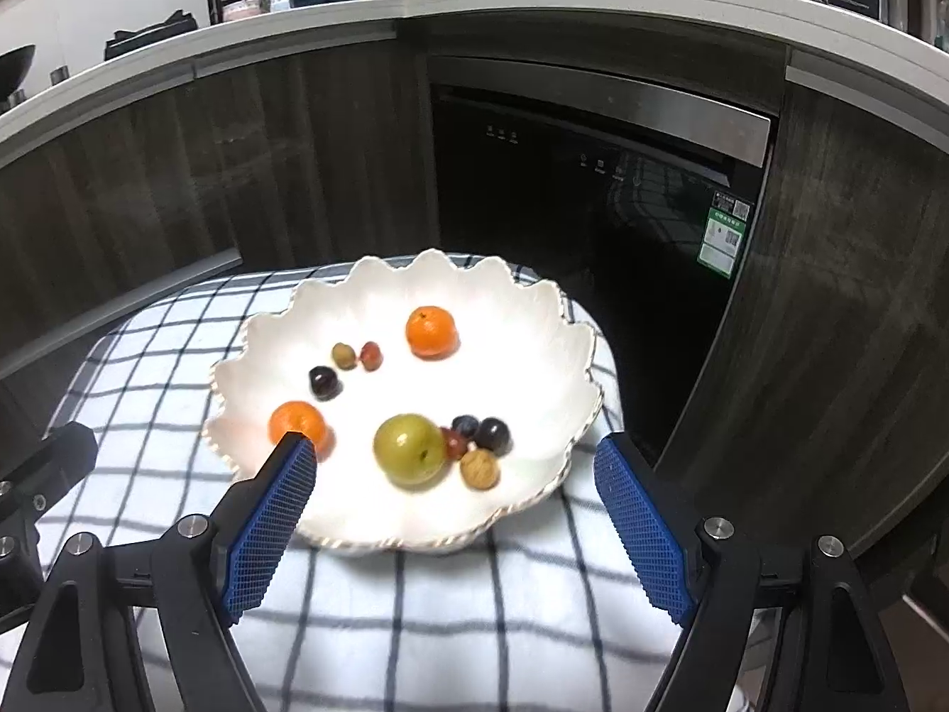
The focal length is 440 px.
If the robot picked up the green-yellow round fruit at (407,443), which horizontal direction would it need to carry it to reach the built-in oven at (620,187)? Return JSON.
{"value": "right"}

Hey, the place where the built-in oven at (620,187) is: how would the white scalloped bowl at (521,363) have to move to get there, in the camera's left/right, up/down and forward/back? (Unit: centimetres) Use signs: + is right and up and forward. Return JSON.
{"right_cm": 14.3, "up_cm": 19.3, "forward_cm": 12.8}

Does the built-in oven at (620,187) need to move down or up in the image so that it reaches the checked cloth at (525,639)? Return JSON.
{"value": "down"}

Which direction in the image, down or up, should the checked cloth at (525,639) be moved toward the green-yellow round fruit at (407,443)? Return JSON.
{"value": "up"}

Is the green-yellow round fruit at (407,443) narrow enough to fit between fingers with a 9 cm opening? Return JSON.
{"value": true}

